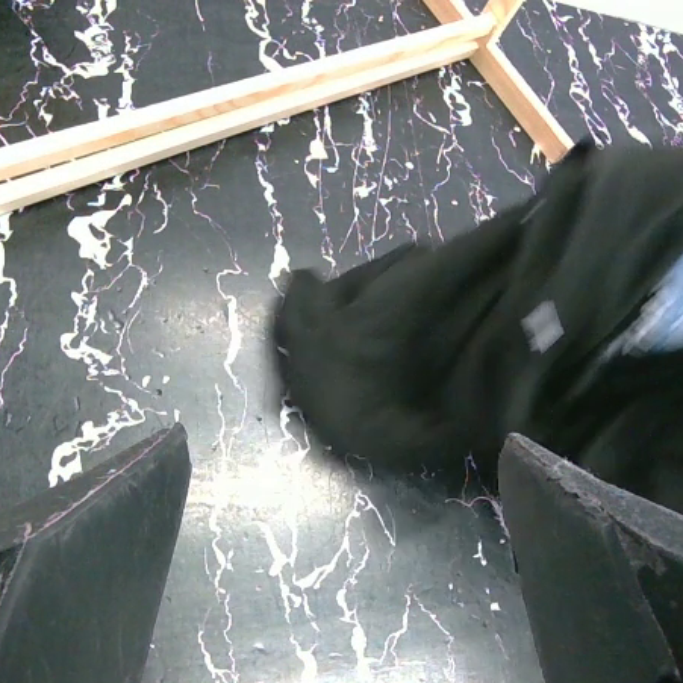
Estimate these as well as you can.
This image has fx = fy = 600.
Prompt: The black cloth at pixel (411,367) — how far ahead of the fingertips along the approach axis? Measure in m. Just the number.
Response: 0.150

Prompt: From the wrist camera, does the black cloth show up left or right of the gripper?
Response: right

